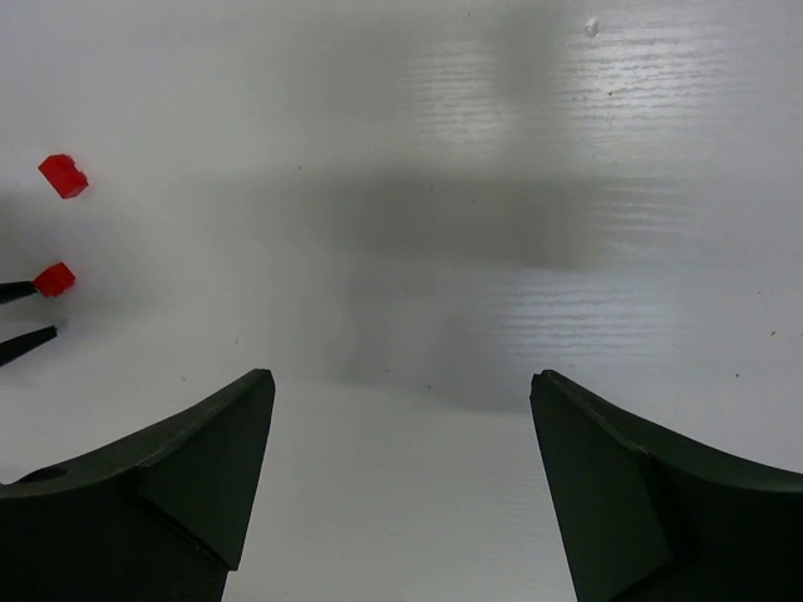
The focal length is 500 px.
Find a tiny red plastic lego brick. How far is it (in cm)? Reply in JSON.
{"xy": [59, 169], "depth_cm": 20.5}
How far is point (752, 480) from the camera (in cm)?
6.4
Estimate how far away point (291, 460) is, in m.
0.254
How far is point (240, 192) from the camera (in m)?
0.199
